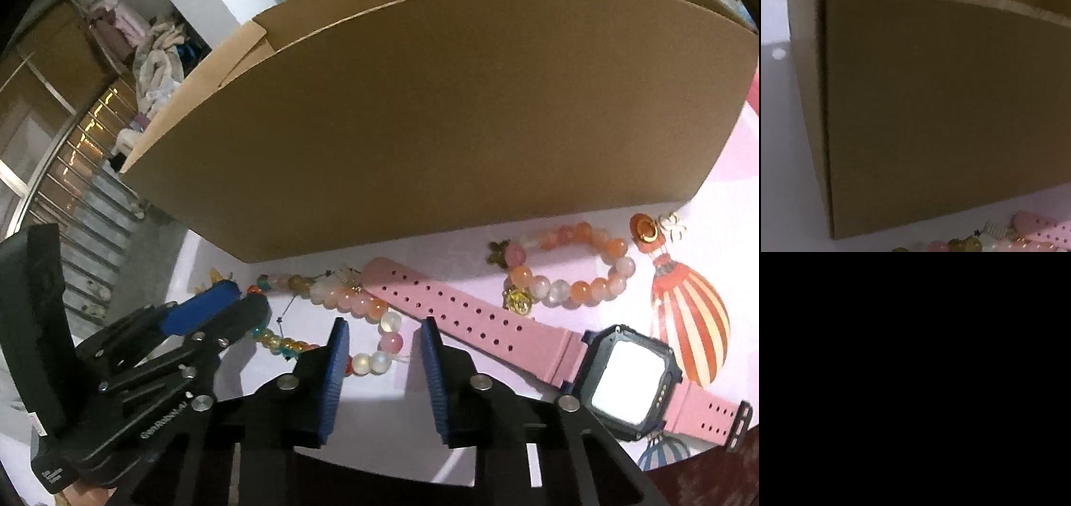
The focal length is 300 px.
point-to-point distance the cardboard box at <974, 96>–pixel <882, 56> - 3.4cm
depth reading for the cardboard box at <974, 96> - 9.1cm
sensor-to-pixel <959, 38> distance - 7.4cm
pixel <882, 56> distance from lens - 7.0cm
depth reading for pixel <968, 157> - 11.6cm
